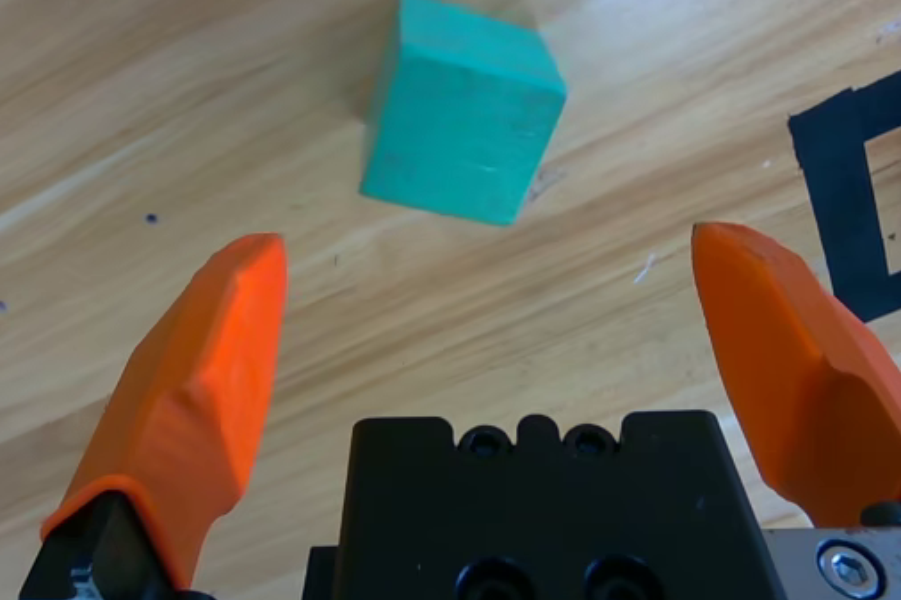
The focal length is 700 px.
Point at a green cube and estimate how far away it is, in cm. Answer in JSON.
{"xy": [463, 109], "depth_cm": 16.1}
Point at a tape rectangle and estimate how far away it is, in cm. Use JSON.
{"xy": [860, 184], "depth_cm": 22.9}
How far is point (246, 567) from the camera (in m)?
0.331
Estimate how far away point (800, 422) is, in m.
0.100
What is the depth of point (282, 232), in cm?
22.6
